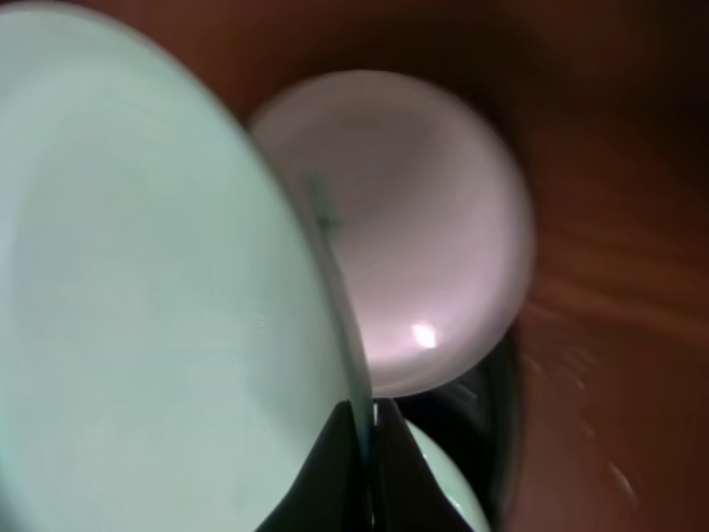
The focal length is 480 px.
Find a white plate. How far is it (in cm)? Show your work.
Location: (429, 222)
Edge pixels: (348, 72), (479, 361)
Apparent span = sqrt((479 - 348)^2 + (361 - 72)^2) = 317 px
Actual span ≈ 19.3 cm
Depth = focal length * actual span / apparent span = 480 * 19.3 / 317 = 29.2 cm
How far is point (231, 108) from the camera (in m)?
0.35
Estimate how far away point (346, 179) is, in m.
0.29
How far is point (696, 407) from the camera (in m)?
0.28
